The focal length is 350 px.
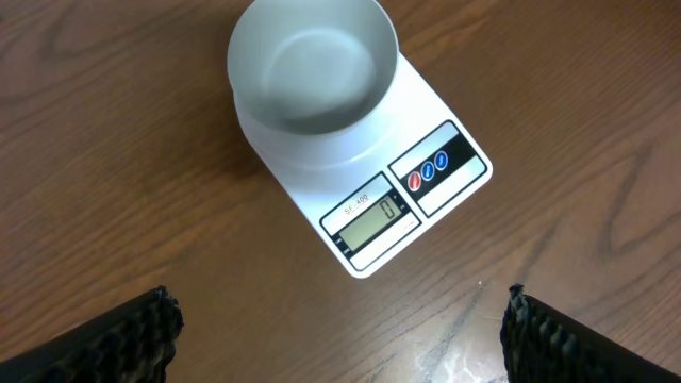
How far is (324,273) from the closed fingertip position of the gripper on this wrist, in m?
0.207

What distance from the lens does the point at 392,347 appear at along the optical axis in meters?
0.287

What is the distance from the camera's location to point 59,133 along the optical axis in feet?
1.073

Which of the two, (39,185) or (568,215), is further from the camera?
(39,185)

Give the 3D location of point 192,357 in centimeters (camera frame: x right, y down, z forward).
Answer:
(-12.9, 14.1, 29.2)

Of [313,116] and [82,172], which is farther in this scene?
[82,172]

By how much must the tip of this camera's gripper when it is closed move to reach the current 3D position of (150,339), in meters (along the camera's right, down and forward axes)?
(-0.048, 0.004, -0.009)

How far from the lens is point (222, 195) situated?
312 mm

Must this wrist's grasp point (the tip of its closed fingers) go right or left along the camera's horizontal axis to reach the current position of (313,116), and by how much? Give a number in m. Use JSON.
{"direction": "left", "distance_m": 0.023}

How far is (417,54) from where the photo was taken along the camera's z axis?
1.062ft

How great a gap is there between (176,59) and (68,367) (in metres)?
0.336

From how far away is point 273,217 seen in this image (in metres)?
0.307

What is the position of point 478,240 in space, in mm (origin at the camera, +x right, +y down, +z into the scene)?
(116, 42, 296)

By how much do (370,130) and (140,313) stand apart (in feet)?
0.727

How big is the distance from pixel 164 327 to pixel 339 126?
0.658 feet

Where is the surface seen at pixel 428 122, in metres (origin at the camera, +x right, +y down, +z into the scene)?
(0.072, -0.058, 0.291)

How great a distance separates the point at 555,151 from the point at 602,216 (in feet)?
0.221

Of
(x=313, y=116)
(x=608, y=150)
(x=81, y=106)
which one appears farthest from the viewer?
(x=81, y=106)

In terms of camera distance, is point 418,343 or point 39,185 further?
point 39,185

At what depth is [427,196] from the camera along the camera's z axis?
0.943 feet

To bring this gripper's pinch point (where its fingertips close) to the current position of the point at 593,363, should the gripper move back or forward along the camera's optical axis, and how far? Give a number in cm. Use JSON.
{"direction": "back", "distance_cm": 2.9}

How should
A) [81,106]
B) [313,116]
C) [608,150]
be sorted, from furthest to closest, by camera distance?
1. [81,106]
2. [608,150]
3. [313,116]

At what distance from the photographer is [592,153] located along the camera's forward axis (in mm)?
303

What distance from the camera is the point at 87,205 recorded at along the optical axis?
0.315m

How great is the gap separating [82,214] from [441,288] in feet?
1.079

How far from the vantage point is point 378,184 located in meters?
0.286

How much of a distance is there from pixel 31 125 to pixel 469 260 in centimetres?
42.8
